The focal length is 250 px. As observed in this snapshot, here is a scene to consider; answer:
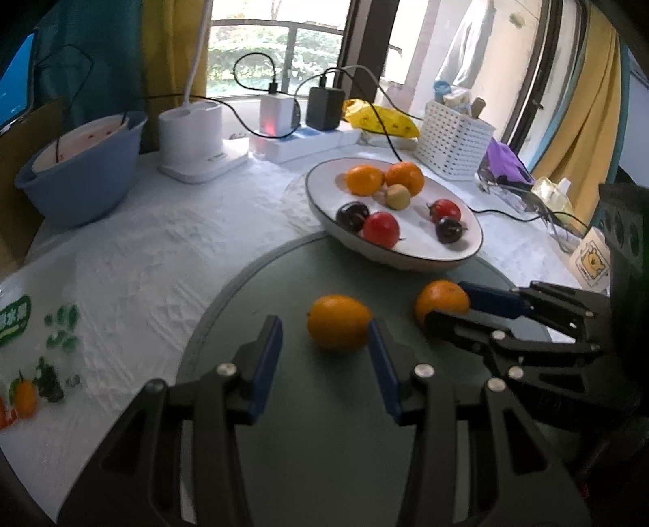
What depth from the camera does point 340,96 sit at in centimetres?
30.7

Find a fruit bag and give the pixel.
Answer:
[24,365]

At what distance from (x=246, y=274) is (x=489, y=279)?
8.81 inches

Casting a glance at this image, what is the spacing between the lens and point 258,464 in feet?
0.29

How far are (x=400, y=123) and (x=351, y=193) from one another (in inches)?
9.35

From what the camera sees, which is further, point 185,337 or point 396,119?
point 396,119

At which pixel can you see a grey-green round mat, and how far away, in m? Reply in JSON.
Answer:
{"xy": [325, 426], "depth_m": 0.108}

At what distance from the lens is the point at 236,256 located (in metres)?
0.18

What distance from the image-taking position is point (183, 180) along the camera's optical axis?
0.24 metres

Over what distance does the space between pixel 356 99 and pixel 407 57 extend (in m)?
1.92

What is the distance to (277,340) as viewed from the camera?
108 mm

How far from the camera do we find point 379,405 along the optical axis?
4.71 inches

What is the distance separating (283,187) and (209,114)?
0.14 metres

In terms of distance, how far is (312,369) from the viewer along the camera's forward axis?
13.0cm

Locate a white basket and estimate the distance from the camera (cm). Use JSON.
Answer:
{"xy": [454, 138], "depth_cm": 30.5}

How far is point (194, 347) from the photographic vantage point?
0.12 meters

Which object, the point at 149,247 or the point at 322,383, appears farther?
the point at 149,247

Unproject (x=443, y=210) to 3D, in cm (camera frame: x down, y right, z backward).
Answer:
(-5.2, 12.1, -22.7)

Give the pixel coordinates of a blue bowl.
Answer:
(81, 183)

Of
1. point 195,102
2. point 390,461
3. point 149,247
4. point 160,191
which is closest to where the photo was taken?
point 390,461

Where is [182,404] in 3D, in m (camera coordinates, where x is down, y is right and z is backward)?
(0.047, -0.046, -0.062)
